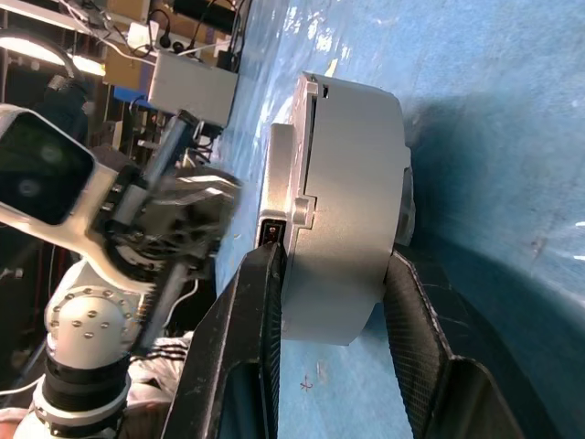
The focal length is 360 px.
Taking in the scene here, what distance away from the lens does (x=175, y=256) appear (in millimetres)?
170

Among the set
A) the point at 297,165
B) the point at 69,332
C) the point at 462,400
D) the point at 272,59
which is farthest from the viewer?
the point at 272,59

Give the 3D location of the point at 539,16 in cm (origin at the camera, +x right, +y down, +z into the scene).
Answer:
(6.1, -5.0, 8.7)

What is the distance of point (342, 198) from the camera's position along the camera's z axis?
8.5 centimetres

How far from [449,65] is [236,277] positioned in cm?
9.7

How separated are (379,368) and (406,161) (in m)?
0.068

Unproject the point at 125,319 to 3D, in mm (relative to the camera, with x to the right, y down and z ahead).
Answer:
(-116, 70, 256)

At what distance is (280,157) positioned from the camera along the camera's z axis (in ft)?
0.337

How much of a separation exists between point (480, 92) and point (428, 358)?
0.077m

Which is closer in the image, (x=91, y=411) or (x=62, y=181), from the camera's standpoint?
(x=62, y=181)

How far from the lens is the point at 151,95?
0.687 m

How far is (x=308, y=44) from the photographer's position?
0.954 feet

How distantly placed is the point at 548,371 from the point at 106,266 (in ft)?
0.564

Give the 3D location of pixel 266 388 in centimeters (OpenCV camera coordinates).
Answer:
(-0.4, 2.8, 6.1)

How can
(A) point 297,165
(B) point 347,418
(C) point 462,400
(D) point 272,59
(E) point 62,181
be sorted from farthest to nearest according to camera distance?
(D) point 272,59 → (E) point 62,181 → (B) point 347,418 → (A) point 297,165 → (C) point 462,400

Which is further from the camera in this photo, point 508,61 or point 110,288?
point 110,288

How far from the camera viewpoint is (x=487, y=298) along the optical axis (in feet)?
0.285

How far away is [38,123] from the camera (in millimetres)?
151

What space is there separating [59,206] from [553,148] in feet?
0.595

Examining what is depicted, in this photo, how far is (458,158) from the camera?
0.105 metres

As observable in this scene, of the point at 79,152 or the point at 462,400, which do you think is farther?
the point at 79,152

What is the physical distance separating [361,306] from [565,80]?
0.226ft

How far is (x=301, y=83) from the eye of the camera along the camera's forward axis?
10.5 centimetres
